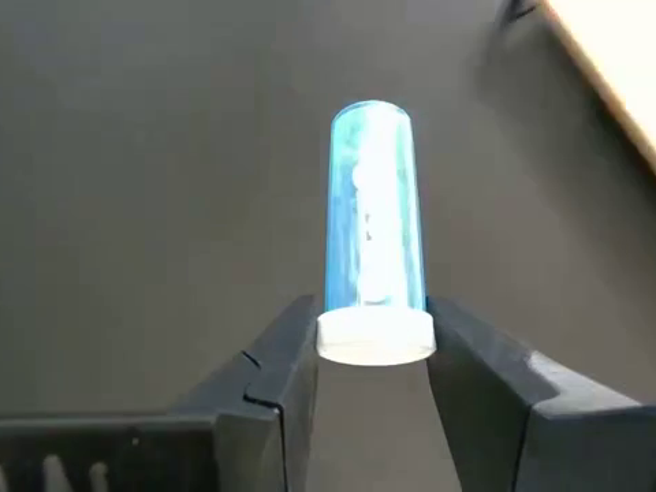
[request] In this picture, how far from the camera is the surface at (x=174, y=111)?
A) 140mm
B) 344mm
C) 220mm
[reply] B
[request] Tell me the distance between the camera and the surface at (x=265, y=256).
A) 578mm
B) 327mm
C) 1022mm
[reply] B
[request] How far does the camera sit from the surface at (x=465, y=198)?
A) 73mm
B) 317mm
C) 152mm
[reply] B
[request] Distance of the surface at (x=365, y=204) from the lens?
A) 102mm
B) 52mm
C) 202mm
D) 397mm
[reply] A
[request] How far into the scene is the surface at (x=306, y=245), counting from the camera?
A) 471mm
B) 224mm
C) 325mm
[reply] C
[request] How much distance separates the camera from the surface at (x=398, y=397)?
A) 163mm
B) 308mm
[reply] B
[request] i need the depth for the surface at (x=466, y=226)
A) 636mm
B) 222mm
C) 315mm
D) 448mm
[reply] C
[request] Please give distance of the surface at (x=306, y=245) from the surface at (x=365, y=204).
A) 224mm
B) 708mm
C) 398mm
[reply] A
